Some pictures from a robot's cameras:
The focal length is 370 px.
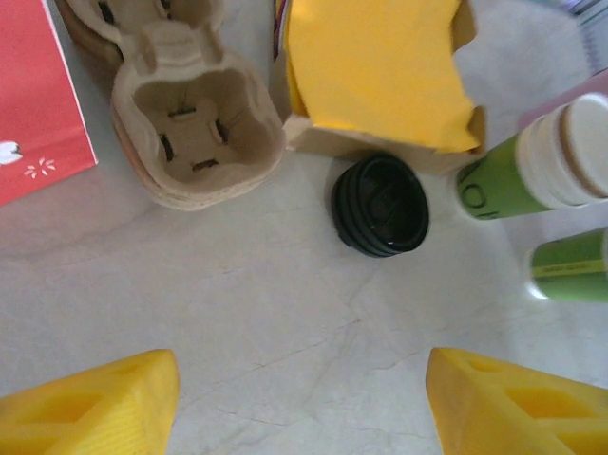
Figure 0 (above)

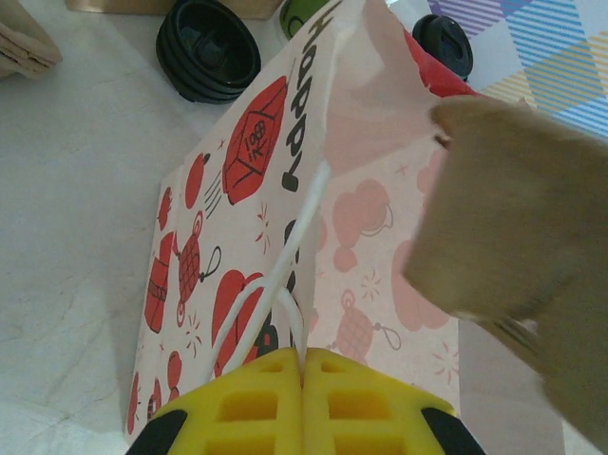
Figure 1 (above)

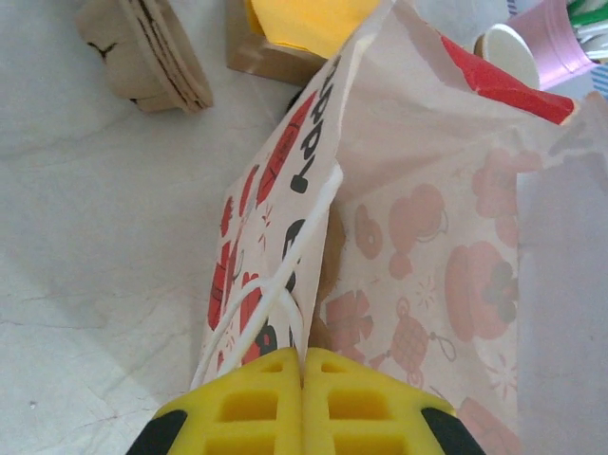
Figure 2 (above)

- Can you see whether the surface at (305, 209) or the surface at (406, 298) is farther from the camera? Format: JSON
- {"answer": "surface at (406, 298)"}
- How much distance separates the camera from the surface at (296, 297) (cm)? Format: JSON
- {"answer_cm": 9.3}
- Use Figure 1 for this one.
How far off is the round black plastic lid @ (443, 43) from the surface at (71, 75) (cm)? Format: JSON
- {"answer_cm": 36.3}
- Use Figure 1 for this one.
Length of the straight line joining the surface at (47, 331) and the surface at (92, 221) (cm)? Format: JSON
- {"answer_cm": 8.5}
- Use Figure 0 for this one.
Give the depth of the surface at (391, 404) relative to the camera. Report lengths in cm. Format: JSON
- {"answer_cm": 33.5}
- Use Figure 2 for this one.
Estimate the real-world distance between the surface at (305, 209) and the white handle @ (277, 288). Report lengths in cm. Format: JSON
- {"answer_cm": 2.2}
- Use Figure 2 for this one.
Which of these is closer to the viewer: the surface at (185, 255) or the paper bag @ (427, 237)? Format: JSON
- {"answer": "paper bag @ (427, 237)"}
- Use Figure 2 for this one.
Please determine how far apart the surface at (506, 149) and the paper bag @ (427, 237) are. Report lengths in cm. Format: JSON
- {"answer_cm": 6.6}
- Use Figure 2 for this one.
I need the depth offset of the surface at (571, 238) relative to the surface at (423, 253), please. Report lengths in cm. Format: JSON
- {"answer_cm": -6.1}
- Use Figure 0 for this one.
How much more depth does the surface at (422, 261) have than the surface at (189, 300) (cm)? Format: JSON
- {"answer_cm": 9.2}
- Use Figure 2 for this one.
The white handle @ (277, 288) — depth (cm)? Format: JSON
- {"answer_cm": 9.7}
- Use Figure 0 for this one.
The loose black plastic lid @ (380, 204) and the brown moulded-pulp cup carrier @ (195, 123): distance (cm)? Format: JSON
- {"answer_cm": 17.3}
